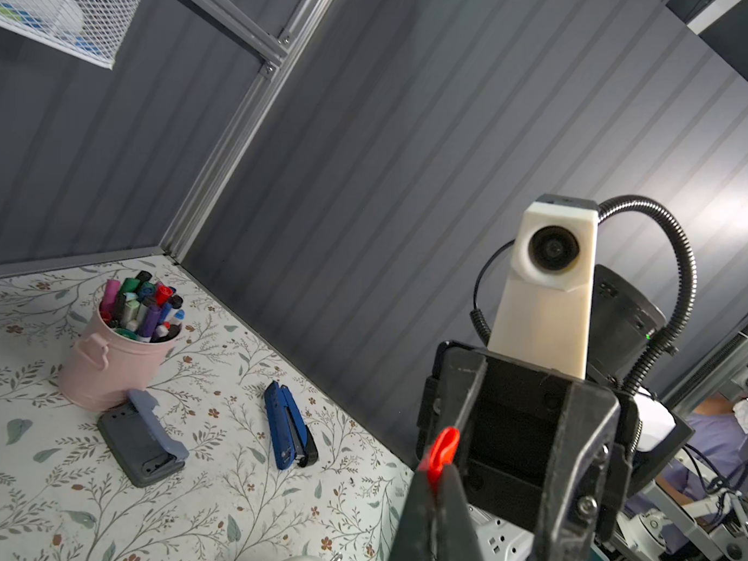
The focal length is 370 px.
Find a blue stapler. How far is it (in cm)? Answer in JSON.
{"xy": [290, 433], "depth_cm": 59.5}
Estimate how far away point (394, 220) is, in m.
0.758
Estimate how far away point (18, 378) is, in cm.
42.7
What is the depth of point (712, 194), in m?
0.676
